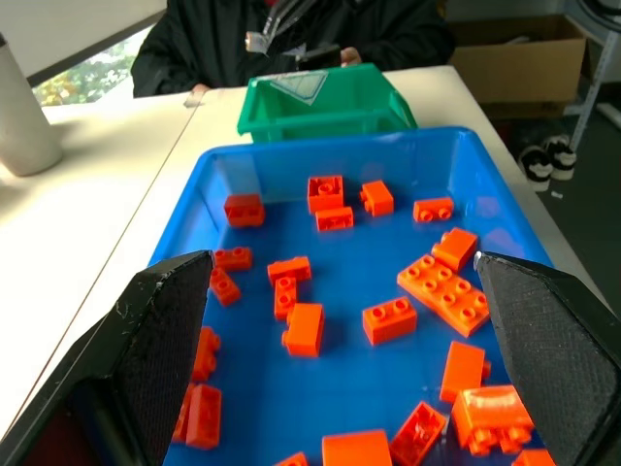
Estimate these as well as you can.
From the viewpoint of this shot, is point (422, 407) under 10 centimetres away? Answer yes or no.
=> No.
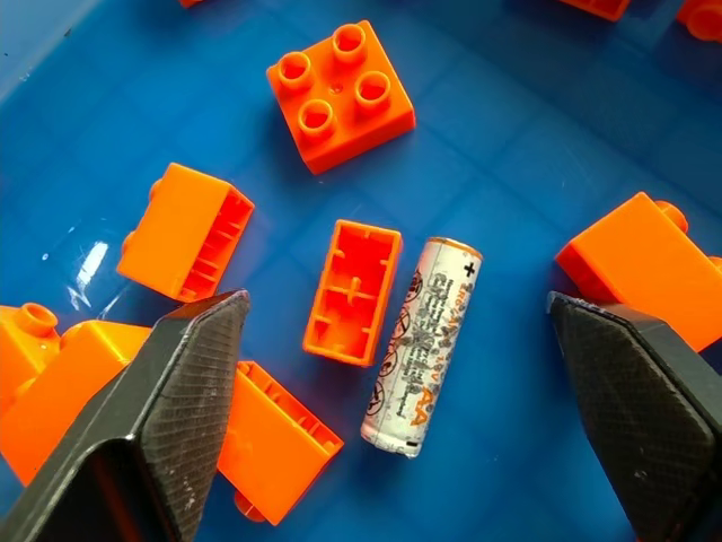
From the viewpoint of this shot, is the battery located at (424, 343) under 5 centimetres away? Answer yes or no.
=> No.
